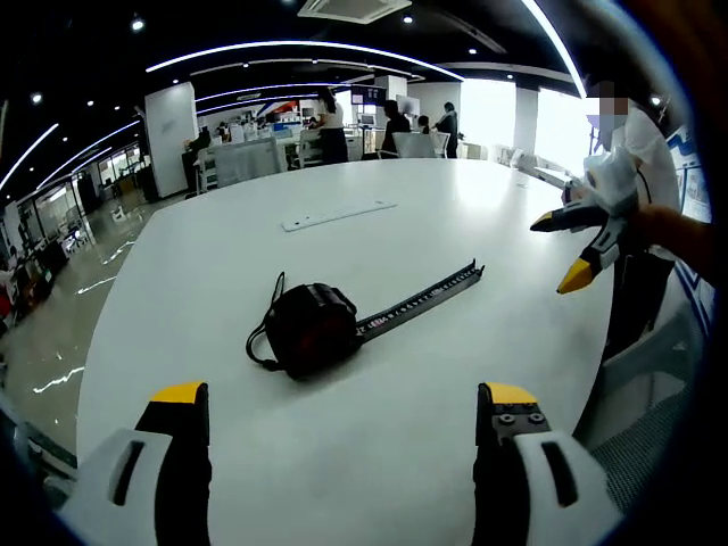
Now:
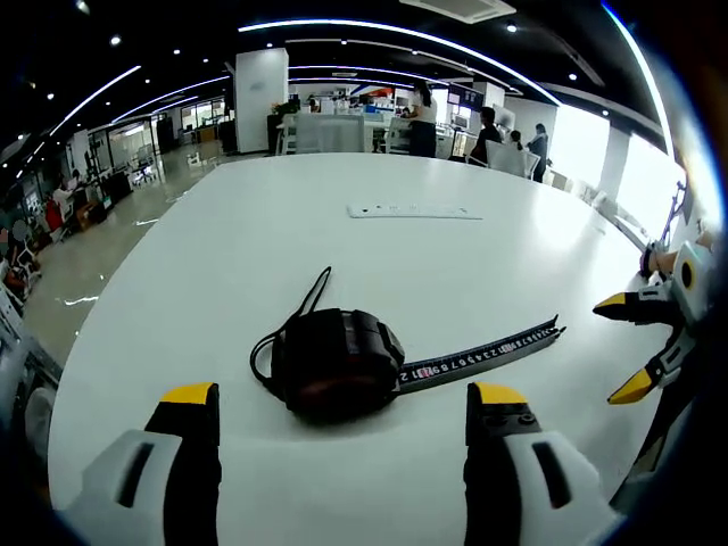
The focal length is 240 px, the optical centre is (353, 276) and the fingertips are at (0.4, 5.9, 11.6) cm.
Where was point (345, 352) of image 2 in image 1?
[317, 306]
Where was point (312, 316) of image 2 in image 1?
[288, 294]
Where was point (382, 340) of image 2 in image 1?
[338, 296]
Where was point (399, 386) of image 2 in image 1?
[361, 333]
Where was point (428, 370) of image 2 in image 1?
[379, 320]
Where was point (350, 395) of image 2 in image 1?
[327, 342]
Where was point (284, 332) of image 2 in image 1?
[272, 311]
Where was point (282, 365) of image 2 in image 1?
[276, 333]
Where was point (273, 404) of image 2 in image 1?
[272, 379]
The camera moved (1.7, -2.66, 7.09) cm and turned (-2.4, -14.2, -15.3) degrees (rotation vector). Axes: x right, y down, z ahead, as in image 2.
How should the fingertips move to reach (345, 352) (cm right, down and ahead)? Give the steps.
Match in image 1: (317, 306)
Lens distortion: small
With the camera's turn undone = (317, 306) rotated by (2.4, 14.2, 15.3) degrees = (371, 293)
Disparity in y = 293 - 352 = -59 px
Pixels from centre = 293 - 276 = 17 px
Depth = (focal length * move down - pixels from centre * move ahead) / disparity = (240 * (-2.66) - 17 * 7.09) / (-59) = (-638.4 - 120.53) / (-59) = -758.93 / (-59) = 12.9 cm
Right of the camera = (x - centre x) * depth / focal length = (345 - 353) * 12.9 / 240 = -0.4 cm
Down from the camera = (y - centre y) * depth / focal length = (352 - 276) * 12.9 / 240 = 4.1 cm
Offset = (right, down, depth) - fingertips = (-0.4, 4.1, 12.9) - (0.4, 5.9, 11.6) = (-0.8, -1.8, 1.3) cm
If I closed now, would that point be between the fingertips? maybe
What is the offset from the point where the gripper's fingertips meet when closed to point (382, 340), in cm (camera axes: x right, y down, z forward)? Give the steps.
Match in image 1: (338, 296)
Lens distortion: small
With the camera's turn undone = (338, 296) rotated by (2.4, 14.2, 15.3) degrees = (394, 289)
Disparity in y = 289 - 340 = -51 px
Pixels from centre = 289 - 276 = 13 px
Depth = (focal length * move down - pixels from centre * move ahead) / disparity = (240 * (-2.66) - 13 * 7.09) / (-51) = (-638.4 - 92.17) / (-51) = -730.57 / (-51) = 14.3 cm
Right of the camera = (x - centre x) * depth / focal length = (382 - 353) * 14.3 / 240 = 1.7 cm
Down from the camera = (y - centre y) * depth / focal length = (340 - 276) * 14.3 / 240 = 3.8 cm
Offset = (right, down, depth) - fingertips = (1.7, 3.8, 14.3) - (0.4, 5.9, 11.6) = (1.3, -2.1, 2.7) cm
If I closed now, would that point be between the fingertips? no
